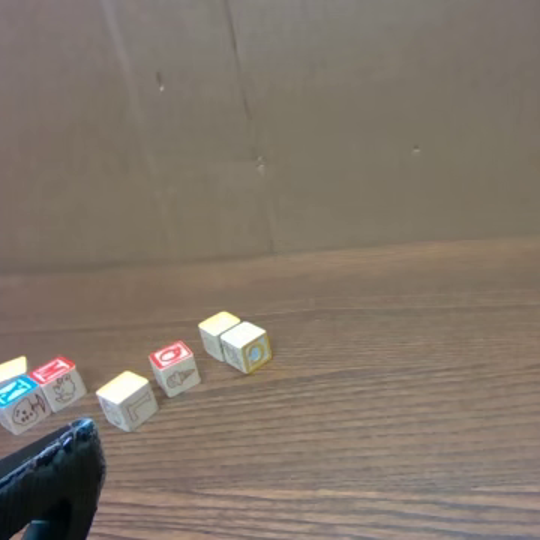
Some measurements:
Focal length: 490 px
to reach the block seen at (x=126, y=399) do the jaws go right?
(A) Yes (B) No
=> (B) No
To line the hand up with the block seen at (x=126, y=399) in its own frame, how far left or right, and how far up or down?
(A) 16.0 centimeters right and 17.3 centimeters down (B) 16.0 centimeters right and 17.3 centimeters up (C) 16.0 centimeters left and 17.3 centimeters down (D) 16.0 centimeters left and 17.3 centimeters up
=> (C) 16.0 centimeters left and 17.3 centimeters down
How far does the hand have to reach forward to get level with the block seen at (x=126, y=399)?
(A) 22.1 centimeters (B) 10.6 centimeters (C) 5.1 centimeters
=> (A) 22.1 centimeters
